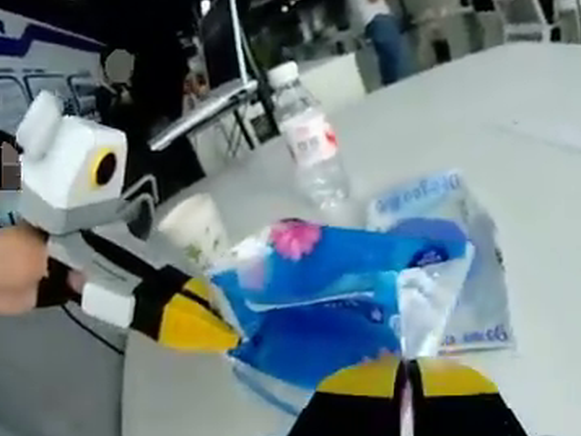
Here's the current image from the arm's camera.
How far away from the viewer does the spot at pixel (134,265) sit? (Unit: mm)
around 209mm
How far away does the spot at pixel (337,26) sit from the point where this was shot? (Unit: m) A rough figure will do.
around 4.50m
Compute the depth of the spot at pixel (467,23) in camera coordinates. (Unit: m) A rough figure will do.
around 3.37m
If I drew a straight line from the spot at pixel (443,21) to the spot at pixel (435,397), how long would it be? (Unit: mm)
around 4858mm
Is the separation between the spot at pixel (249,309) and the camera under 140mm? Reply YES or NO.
NO
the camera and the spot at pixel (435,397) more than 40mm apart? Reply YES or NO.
YES
